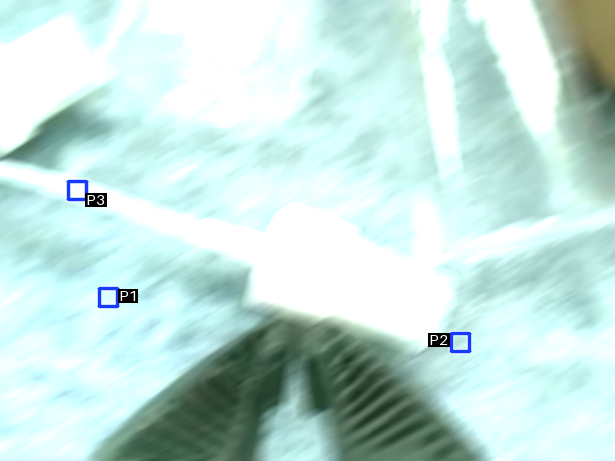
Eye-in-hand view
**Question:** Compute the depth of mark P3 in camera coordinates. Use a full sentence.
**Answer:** Mark P3 appears at a camera distance of 142 millimeters.

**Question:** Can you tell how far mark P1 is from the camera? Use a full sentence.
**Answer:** Along the camera's viewing axis, mark P1 is 140 millimeters out.

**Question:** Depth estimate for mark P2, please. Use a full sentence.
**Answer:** The photo places mark P2 at a depth of 132 millimeters.

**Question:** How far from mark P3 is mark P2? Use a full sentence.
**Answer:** Mark P2 and mark P3 sit about 100 millimeters from each other.

